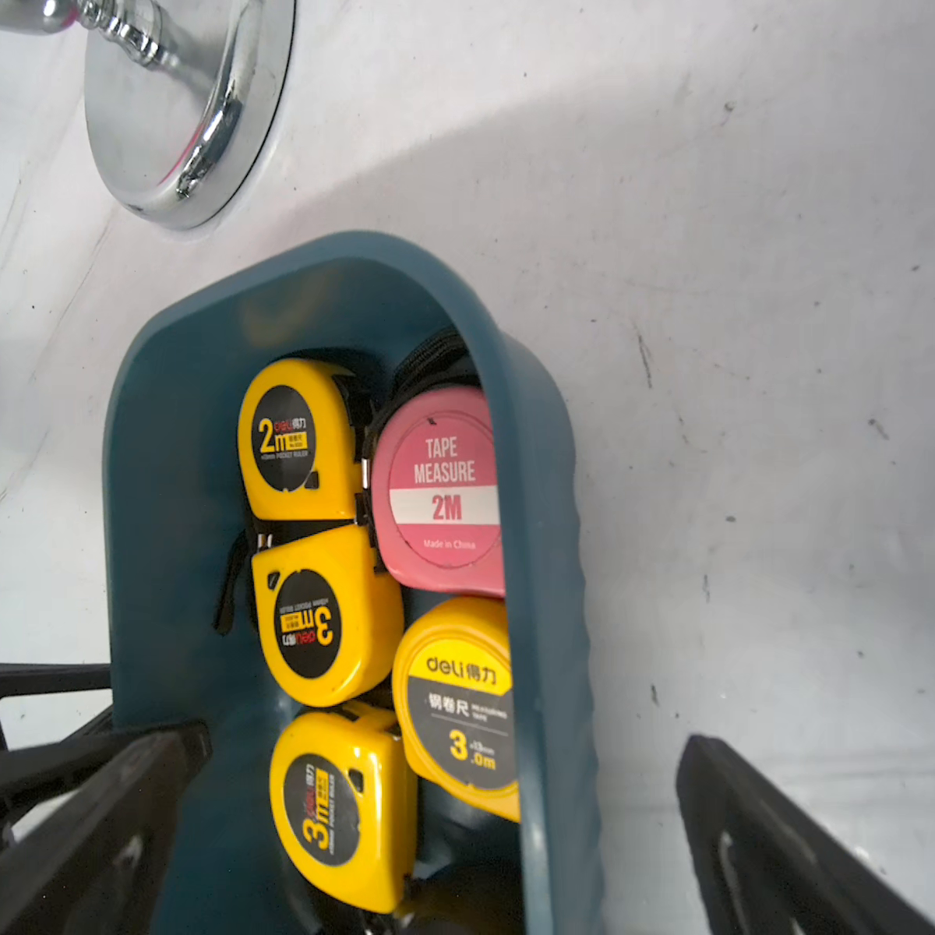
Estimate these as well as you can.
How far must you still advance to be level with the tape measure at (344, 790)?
44 mm

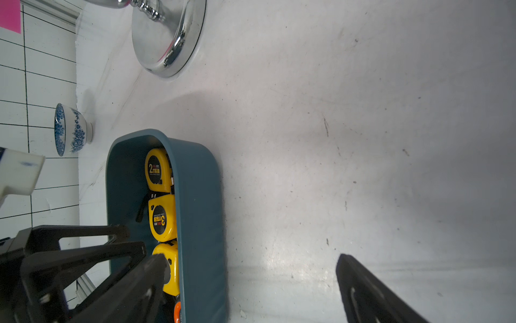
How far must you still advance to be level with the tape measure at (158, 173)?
143 mm

